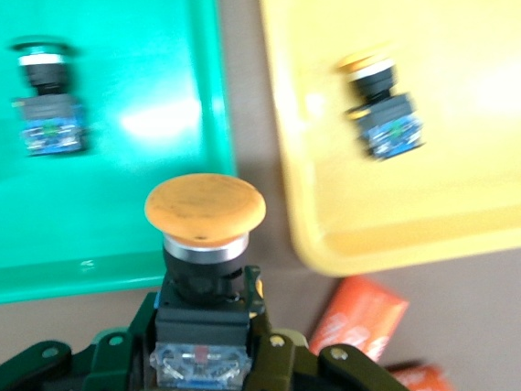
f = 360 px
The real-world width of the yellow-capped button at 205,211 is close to 44 millimeters.
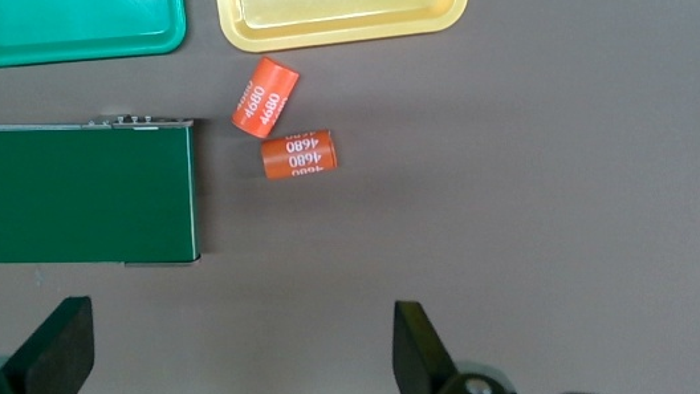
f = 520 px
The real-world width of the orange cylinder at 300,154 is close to 43 millimeters.
